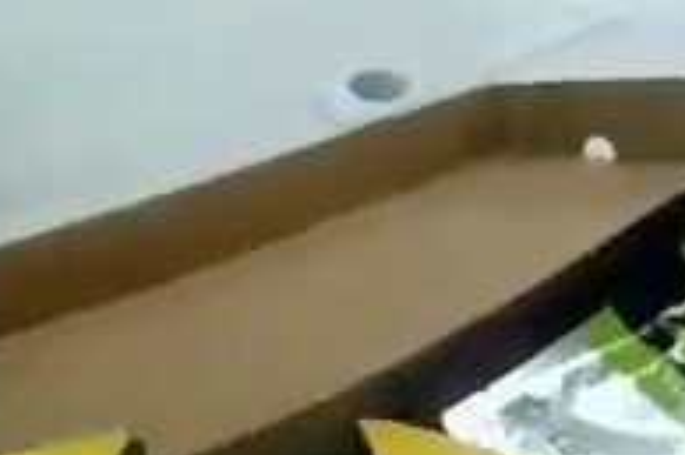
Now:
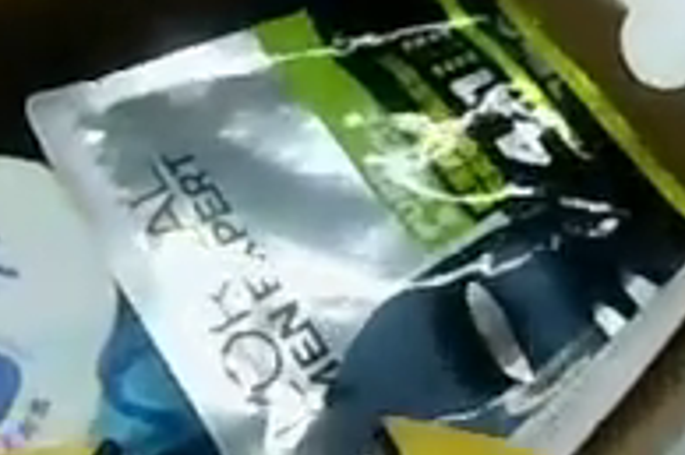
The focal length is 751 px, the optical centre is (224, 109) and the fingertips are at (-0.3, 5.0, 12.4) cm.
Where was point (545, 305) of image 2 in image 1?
out of view
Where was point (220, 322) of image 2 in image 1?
out of view
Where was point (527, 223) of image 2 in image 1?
out of view
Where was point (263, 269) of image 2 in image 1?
out of view
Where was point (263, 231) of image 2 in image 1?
out of view
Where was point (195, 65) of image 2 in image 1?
[549, 366]
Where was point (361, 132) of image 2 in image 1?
[665, 386]
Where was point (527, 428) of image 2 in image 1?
out of view
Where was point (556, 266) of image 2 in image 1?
out of view
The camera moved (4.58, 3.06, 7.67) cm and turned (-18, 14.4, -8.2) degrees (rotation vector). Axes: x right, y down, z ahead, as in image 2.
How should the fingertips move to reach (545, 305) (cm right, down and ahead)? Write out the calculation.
In image 1: out of view, so can't triangulate
Depth by eye ~ 16.0 cm
Right of the camera ~ 7.5 cm
Down from the camera ~ 4.6 cm
From the fingertips = (right, down, depth) - fingertips = (7.5, 4.6, 16.0) - (-0.3, 5.0, 12.4) = (7.8, -0.4, 3.6) cm
If I closed now, would that point be between the fingertips? no
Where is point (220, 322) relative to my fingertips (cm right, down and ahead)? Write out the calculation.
In image 1: out of view, so can't triangulate
Depth by eye ~ 14.2 cm
Right of the camera = (x - centre x) * depth / focal length = (220 - 224) * 14.2 / 751 = -0.1 cm
Down from the camera = (y - centre y) * depth / focal length = (322 - 109) * 14.2 / 751 = 4.0 cm
From the fingertips = (right, down, depth) - fingertips = (-0.1, 4.0, 14.2) - (-0.3, 5.0, 12.4) = (0.2, -1.0, 1.8) cm
If I closed now, would that point be between the fingertips? no
